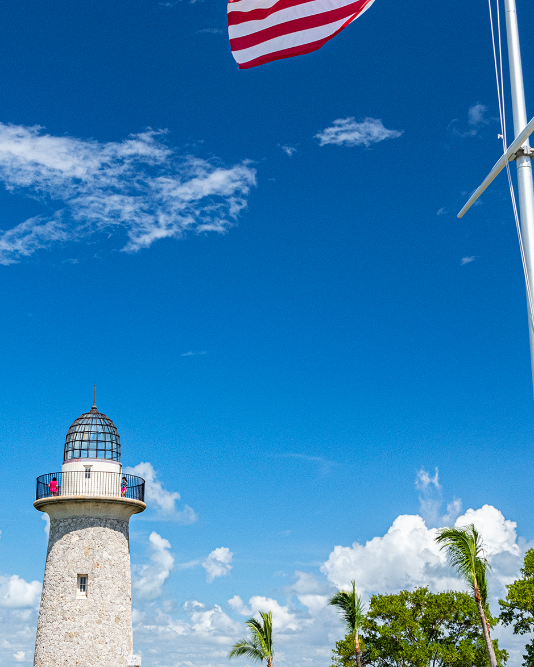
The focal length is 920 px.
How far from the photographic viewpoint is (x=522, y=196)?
12.9m

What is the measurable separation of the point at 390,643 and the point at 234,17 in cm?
3942

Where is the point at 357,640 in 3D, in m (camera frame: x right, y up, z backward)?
(4.23, -14.43, -44.55)

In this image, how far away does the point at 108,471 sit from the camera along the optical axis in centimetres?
3760

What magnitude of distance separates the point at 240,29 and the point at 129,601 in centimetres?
2818

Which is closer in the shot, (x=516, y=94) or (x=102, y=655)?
(x=516, y=94)

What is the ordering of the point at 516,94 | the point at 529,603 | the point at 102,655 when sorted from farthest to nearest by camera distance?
the point at 529,603 > the point at 102,655 > the point at 516,94

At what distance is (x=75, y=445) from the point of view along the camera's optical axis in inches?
1501

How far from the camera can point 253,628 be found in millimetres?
44452

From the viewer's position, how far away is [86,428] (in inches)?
1520

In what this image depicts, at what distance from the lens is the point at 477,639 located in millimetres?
47375

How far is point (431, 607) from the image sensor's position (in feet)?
156

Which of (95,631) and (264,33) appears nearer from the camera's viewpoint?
(264,33)

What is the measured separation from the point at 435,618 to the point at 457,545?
525 centimetres

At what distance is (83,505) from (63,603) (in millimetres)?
3762

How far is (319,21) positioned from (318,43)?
0.38 meters

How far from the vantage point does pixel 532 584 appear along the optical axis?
1683 inches

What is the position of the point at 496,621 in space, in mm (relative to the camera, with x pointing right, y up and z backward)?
(10645, -13406, -44419)

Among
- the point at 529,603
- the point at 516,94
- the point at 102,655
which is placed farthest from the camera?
the point at 529,603

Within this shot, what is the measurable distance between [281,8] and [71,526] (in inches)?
1078

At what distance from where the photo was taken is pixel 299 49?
14.0m

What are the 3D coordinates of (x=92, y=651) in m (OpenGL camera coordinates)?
(-6.73, -12.21, -35.66)

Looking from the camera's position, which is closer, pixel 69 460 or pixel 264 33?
pixel 264 33
